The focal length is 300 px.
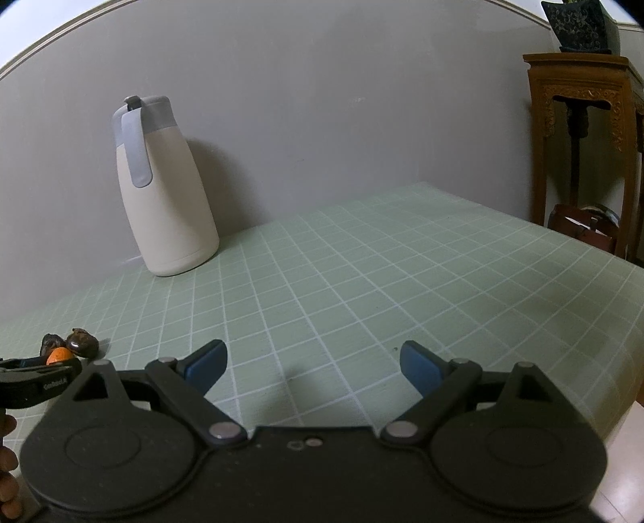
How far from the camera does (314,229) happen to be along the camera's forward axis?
45.5 centimetres

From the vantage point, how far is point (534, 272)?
236mm

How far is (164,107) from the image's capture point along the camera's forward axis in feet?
1.11

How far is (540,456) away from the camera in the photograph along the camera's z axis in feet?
0.13

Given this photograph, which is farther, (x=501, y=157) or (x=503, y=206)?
(x=503, y=206)

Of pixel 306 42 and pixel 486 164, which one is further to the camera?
pixel 486 164

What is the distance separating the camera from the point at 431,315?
22.5cm

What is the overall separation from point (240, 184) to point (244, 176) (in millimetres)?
17

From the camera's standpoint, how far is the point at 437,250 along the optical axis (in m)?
0.32

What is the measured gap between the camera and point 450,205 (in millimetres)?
446

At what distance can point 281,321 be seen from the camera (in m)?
0.27

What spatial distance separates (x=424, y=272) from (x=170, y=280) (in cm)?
33.8

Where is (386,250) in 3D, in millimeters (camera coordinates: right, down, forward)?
(86, -27, 346)

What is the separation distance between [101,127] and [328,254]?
464 mm

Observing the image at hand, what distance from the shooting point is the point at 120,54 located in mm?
345

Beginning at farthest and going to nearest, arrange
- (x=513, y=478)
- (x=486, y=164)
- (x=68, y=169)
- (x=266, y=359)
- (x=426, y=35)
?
1. (x=486, y=164)
2. (x=426, y=35)
3. (x=68, y=169)
4. (x=266, y=359)
5. (x=513, y=478)

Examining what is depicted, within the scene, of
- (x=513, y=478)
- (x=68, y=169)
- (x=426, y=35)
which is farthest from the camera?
(x=426, y=35)

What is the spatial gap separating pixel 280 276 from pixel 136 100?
0.31 metres

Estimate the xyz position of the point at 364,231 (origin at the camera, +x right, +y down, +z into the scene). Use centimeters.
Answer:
(7.2, -5.9, 41.2)

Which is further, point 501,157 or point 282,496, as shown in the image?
point 501,157

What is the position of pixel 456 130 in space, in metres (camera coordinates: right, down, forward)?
(0.331, -0.332, 0.581)

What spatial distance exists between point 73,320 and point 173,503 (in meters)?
0.47

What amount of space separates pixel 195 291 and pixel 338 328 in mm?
203
